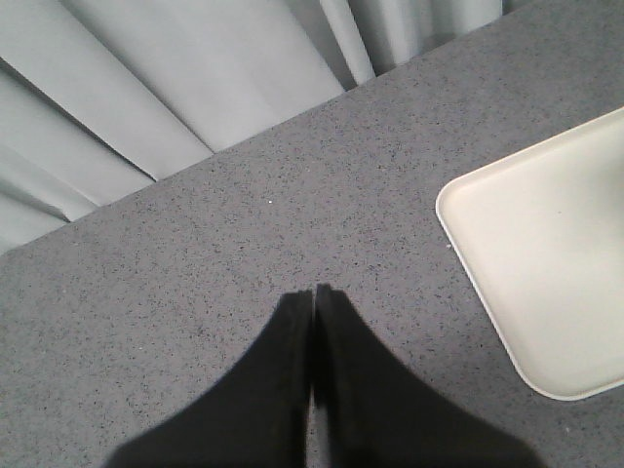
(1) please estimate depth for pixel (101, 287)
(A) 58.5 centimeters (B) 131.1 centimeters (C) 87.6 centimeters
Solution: A
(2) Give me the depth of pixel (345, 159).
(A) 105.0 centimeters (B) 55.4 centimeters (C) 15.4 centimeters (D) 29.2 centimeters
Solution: B
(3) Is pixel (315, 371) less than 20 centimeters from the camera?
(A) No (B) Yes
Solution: B
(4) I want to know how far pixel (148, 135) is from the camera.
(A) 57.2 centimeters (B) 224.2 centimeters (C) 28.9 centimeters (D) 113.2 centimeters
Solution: A
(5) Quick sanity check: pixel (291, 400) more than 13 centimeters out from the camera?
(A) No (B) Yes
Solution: A
